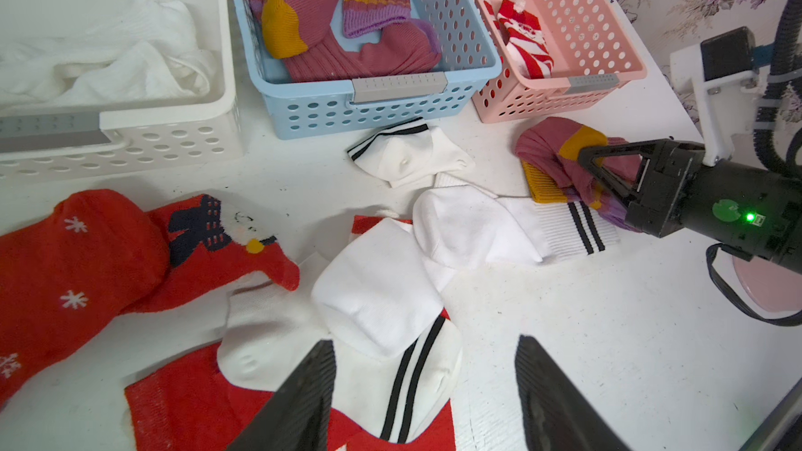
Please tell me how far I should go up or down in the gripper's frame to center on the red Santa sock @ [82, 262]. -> down 35 mm
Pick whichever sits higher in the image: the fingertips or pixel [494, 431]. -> the fingertips
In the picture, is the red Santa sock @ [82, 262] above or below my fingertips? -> above
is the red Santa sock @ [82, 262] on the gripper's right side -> no
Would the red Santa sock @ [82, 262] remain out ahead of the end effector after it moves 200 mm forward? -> no
